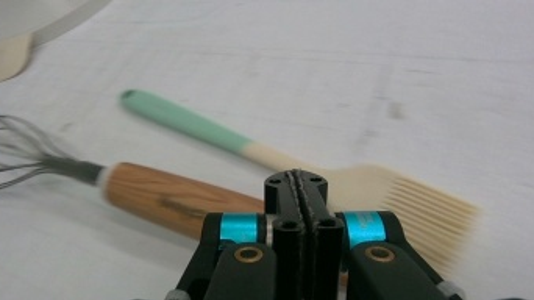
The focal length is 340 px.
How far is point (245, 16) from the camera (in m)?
0.24
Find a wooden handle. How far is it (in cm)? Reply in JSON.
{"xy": [170, 199], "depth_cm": 13.3}
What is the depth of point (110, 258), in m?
0.15
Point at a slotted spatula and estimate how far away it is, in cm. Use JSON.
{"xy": [370, 188], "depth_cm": 13.4}
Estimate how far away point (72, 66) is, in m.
0.26
